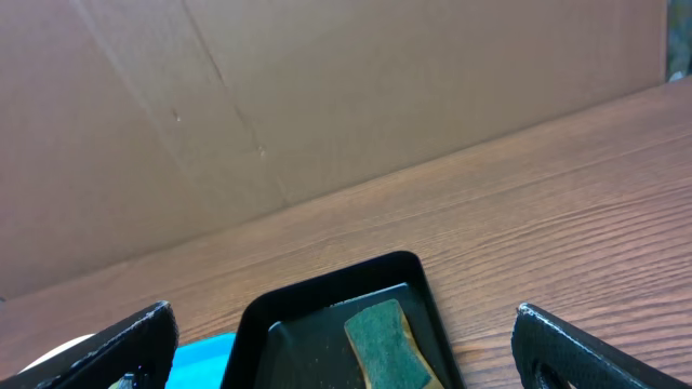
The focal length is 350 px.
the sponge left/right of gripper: right
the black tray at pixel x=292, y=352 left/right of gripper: left
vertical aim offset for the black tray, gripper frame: 0.210 metres down
